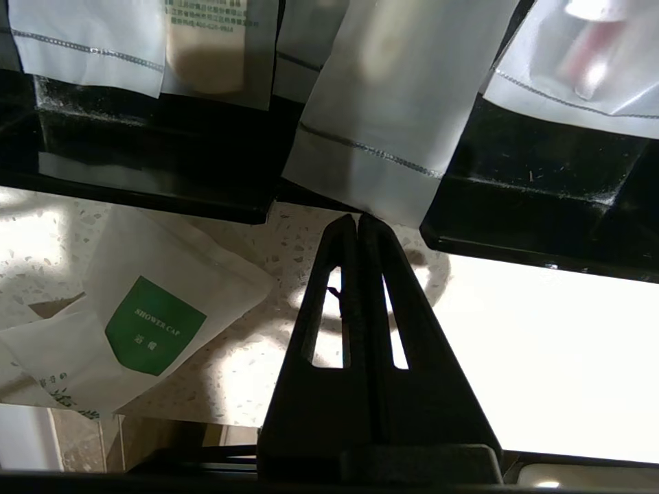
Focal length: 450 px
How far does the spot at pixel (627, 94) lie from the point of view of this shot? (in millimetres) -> 115 millimetres
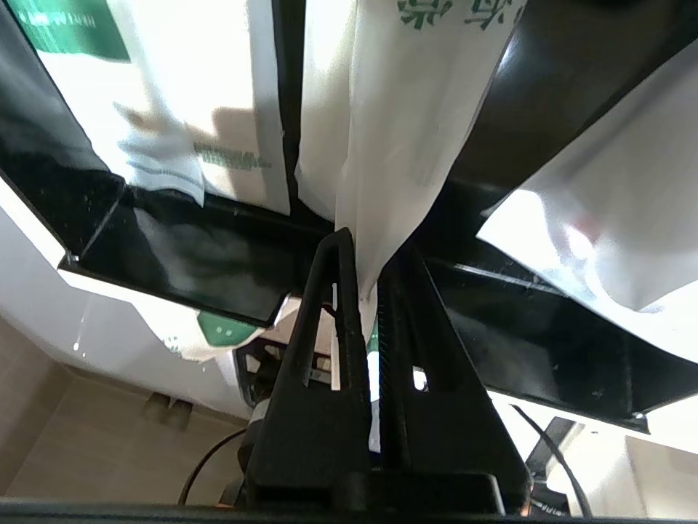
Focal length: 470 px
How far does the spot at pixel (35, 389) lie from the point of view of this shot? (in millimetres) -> 1577 millimetres
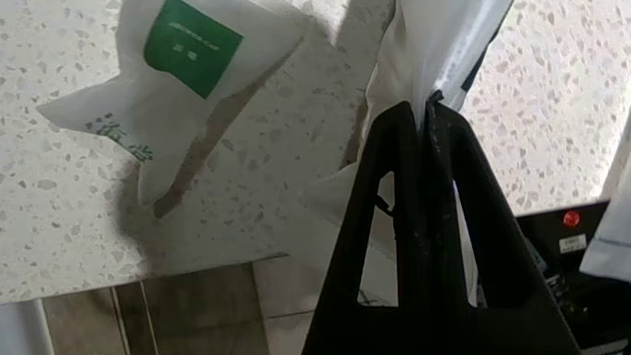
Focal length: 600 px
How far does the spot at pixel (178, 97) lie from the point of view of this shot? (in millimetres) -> 199 millimetres
